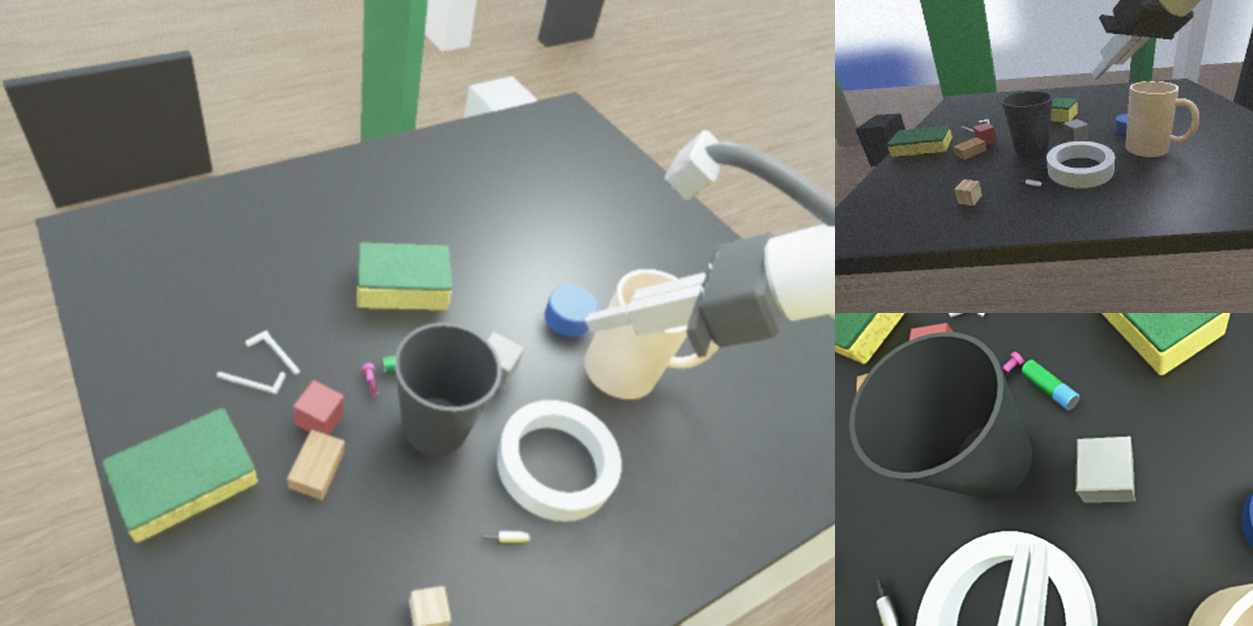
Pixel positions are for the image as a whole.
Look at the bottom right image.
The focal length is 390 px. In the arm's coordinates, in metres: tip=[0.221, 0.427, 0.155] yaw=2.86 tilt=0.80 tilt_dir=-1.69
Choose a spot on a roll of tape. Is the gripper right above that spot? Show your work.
Roll of tape: at (993, 553)
Where the gripper would land, going straight down: (1092, 578)
Offset right in the image ≈ -0.057 m
Offset up in the image ≈ 0.014 m
Image right, in the arm's axes = (cos(yaw), sin(yaw)) = (cos(2.86), sin(2.86)) = (-0.961, 0.278)
Image up, in the arm's axes = (-sin(yaw), cos(yaw)) = (-0.278, -0.961)
Move = offset right * image right + offset up * image up = -0.057 * (-0.961, 0.278) + 0.014 * (-0.278, -0.961) = (0.051, -0.029) m
Target = tip + move = (0.221, 0.427) + (0.051, -0.029) = (0.272, 0.398) m
Distance to move = sqrt(0.051^2 + (-0.029)^2) = 0.059 m
Lined up (within 0.02 m)? 0.059 >= 0.02, so no
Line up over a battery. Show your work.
Battery: at (1050, 385)
Where the gripper would land, going straight down: (1092, 578)
Offset right in the image ≈ -0.026 m
Offset up in the image ≈ 0.134 m
Image right, in the arm's axes = (cos(yaw), sin(yaw)) = (cos(2.86), sin(2.86)) = (-0.961, 0.278)
Image up, in the arm's axes = (-sin(yaw), cos(yaw)) = (-0.278, -0.961)
Move = offset right * image right + offset up * image up = -0.026 * (-0.961, 0.278) + 0.134 * (-0.278, -0.961) = (-0.012, -0.136) m
Target = tip + move = (0.221, 0.427) + (-0.012, -0.136) = (0.209, 0.291) m
Distance to move = sqrt((-0.012)^2 + (-0.136)^2) = 0.137 m
Lined up already (within 0.02 m)? 0.137 >= 0.02, so no
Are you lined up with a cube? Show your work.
Cube: at (1105, 469)
Where the gripper would land, going straight down: (1092, 578)
Offset right in the image ≈ 0.014 m
Offset up in the image ≈ 0.059 m
Image right, in the arm's axes = (cos(yaw), sin(yaw)) = (cos(2.86), sin(2.86)) = (-0.961, 0.278)
Image up, in the arm's axes = (-sin(yaw), cos(yaw)) = (-0.278, -0.961)
Move = offset right * image right + offset up * image up = 0.014 * (-0.961, 0.278) + 0.059 * (-0.278, -0.961) = (-0.030, -0.053) m
Target = tip + move = (0.221, 0.427) + (-0.030, -0.053) = (0.191, 0.374) m
Distance to move = sqrt((-0.030)^2 + (-0.053)^2) = 0.061 m
Lined up (within 0.02 m)? 0.061 >= 0.02, so no
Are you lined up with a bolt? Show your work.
Bolt: at (1012, 362)
Where the gripper would land, going straight down: (1092, 578)
Offset right in the image ≈ -0.059 m
Offset up in the image ≈ 0.162 m
Image right, in the arm's axes = (cos(yaw), sin(yaw)) = (cos(2.86), sin(2.86)) = (-0.961, 0.278)
Image up, in the arm's axes = (-sin(yaw), cos(yaw)) = (-0.278, -0.961)
Move = offset right * image right + offset up * image up = -0.059 * (-0.961, 0.278) + 0.162 * (-0.278, -0.961) = (0.012, -0.172) m
Target = tip + move = (0.221, 0.427) + (0.012, -0.172) = (0.233, 0.255) m
Distance to move = sqrt(0.012^2 + (-0.172)^2) = 0.172 m
Lined up (within 0.02 m)? 0.172 >= 0.02, so no
